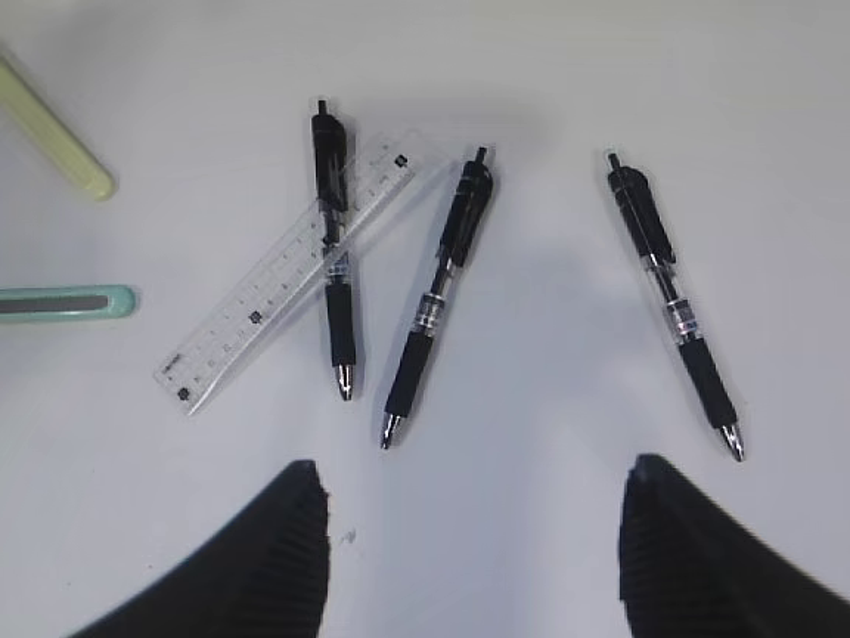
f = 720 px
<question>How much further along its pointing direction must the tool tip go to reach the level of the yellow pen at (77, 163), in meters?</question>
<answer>0.270 meters</answer>
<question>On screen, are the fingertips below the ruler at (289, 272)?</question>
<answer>yes</answer>
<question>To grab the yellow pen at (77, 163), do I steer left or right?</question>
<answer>left</answer>
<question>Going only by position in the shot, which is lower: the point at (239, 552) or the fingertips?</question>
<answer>the point at (239, 552)</answer>
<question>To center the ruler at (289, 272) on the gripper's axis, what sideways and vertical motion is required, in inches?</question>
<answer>left: 3.1 inches, down: 1.8 inches</answer>
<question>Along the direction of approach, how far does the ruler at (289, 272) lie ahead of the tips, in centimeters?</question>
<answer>22.4 centimeters</answer>
